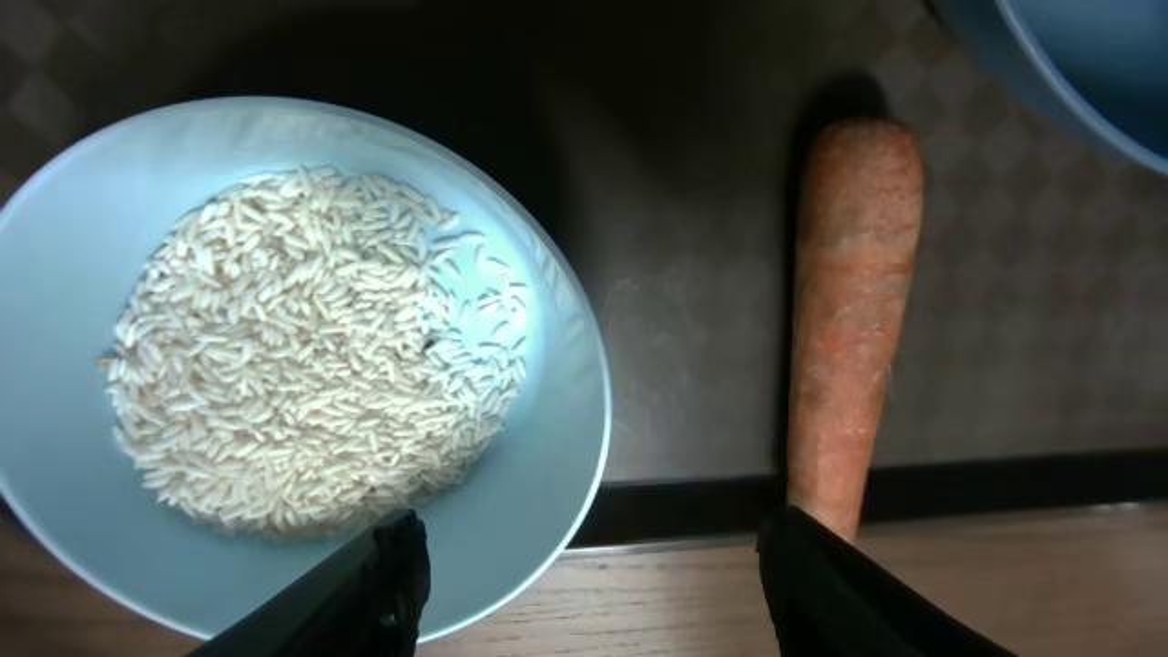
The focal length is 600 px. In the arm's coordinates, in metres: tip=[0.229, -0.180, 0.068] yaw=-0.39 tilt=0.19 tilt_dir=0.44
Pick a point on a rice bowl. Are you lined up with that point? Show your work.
Rice bowl: at (570, 418)
Spot straight below the gripper: (559, 413)
Gap right in the image ~ 0.003 m
Gap up in the image ~ -0.001 m
Image right, in the arm's axes = (cos(yaw), sin(yaw)) = (cos(-0.39), sin(-0.39)) = (0.925, -0.380)
Image up, in the arm's axes = (-sin(yaw), cos(yaw)) = (0.380, 0.925)
Move = gap right * image right + gap up * image up = 0.003 * (0.925, -0.380) + (-0.001) * (0.380, 0.925) = (0.002, -0.002) m
New position = tip + move = (0.229, -0.180) + (0.002, -0.002) = (0.231, -0.182) m
Length of the move = sqrt(0.002**2 + (-0.002)**2) = 0.003 m
Lined up (within 0.02 m)? 0.003 < 0.02, so yes
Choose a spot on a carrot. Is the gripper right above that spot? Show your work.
Carrot: at (849, 311)
Spot straight below the gripper: (559, 413)
Gap right in the image ~ 0.070 m
Gap up in the image ~ 0.022 m
Image right, in the arm's axes = (cos(yaw), sin(yaw)) = (cos(-0.39), sin(-0.39)) = (0.925, -0.380)
Image up, in the arm's axes = (-sin(yaw), cos(yaw)) = (0.380, 0.925)
Move = gap right * image right + gap up * image up = 0.070 * (0.925, -0.380) + 0.022 * (0.380, 0.925) = (0.073, -0.006) m
New position = tip + move = (0.229, -0.180) + (0.073, -0.006) = (0.302, -0.186) m
Length of the move = sqrt(0.073**2 + (-0.006)**2) = 0.073 m
Lined up (within 0.02 m)? 0.073 >= 0.02, so no
